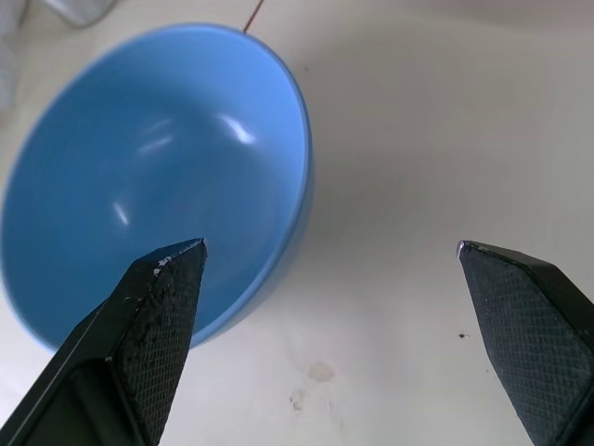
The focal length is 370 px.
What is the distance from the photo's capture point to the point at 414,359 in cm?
14.4

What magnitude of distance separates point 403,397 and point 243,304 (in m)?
0.08

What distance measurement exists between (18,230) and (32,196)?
1.7 centimetres

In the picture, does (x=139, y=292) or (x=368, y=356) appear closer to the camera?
(x=139, y=292)

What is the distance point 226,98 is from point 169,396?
0.13m

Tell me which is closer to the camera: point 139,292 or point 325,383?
point 139,292

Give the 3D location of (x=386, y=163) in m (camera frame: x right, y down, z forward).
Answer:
(0.041, -0.028, 0.167)

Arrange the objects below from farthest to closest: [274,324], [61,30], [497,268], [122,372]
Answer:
[61,30] → [274,324] → [497,268] → [122,372]

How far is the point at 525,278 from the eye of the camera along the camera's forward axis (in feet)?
0.24

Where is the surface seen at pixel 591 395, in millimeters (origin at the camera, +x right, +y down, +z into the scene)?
(46, 27, 56)

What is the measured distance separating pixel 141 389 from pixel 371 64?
0.595ft

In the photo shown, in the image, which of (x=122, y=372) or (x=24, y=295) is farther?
(x=24, y=295)

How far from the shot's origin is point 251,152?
0.18 metres

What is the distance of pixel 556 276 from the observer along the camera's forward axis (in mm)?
71

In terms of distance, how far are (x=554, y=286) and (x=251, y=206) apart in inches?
5.11

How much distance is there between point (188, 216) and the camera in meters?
0.19

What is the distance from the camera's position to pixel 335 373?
0.15 metres

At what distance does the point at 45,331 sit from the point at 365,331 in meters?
0.12

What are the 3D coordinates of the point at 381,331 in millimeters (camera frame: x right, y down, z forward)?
(35, 44, 150)

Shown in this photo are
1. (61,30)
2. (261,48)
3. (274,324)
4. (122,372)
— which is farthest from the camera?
(61,30)

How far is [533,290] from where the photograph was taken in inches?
2.73

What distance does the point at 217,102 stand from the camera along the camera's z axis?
0.17m

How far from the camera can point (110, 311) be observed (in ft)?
0.21
